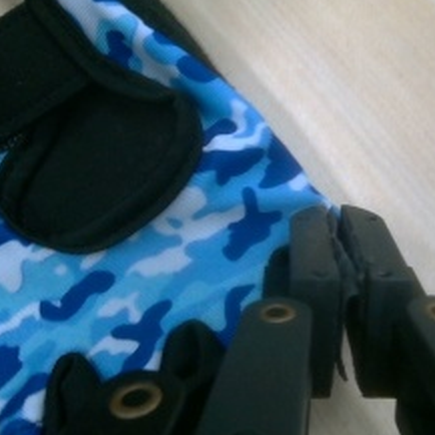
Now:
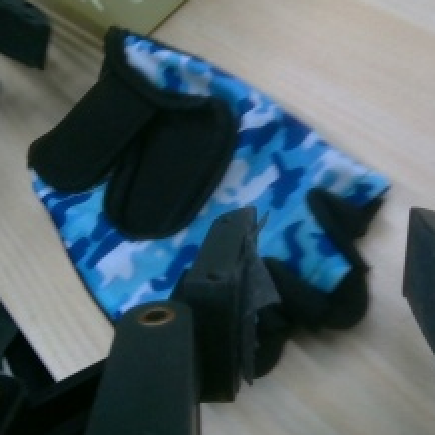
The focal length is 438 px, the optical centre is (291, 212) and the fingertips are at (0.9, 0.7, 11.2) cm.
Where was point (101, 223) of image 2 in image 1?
out of view
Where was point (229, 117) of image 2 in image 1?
[196, 126]
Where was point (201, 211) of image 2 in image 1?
[131, 235]
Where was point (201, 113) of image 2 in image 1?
[155, 107]
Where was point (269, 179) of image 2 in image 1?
[231, 218]
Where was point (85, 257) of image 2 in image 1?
out of view
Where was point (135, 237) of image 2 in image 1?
[30, 240]
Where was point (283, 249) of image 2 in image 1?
[221, 316]
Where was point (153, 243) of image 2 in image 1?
[54, 256]
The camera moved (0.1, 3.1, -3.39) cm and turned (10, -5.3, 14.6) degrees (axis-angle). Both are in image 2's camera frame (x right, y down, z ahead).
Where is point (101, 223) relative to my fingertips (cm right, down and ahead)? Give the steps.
Same point in image 1: out of view, so can't triangulate
Estimated depth ~ 14.5 cm
Right of the camera = (x - centre x) * depth / focal length = (101 - 291) * 14.5 / 438 = -6.3 cm
Down from the camera = (y - centre y) * depth / focal length = (223 - 212) * 14.5 / 438 = 0.4 cm
Offset = (right, down, depth) - fingertips = (-6.3, 0.4, 14.5) - (0.9, 0.7, 11.2) = (-7.2, -0.3, 3.3) cm
Would closing now pinch that exact spot? no
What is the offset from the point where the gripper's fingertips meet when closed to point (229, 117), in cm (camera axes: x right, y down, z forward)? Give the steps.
Same point in image 1: (196, 126)
Lens distortion: small
Corrected for the turn = (196, 126) rotated by (-10, 5.3, -14.6) degrees = (230, 224)
Parallax in y = 224 - 117 = 107 px
Pixels from centre = 224 - 212 = 12 px
Depth = (focal length * move down - pixels from centre * move ahead) / parallax = (438 * 3.1 - 12 * (-3.39)) / 107 = (1357.8 - (-40.68)) / 107 = 1398.48 / 107 = 13.1 cm
Right of the camera = (x - centre x) * depth / focal length = (229 - 291) * 13.1 / 438 = -1.9 cm
Down from the camera = (y - centre y) * depth / focal length = (117 - 212) * 13.1 / 438 = -2.8 cm
Offset = (right, down, depth) - fingertips = (-1.9, -2.8, 13.1) - (0.9, 0.7, 11.2) = (-2.8, -3.5, 1.9) cm
Would closing now pinch that exact spot? no
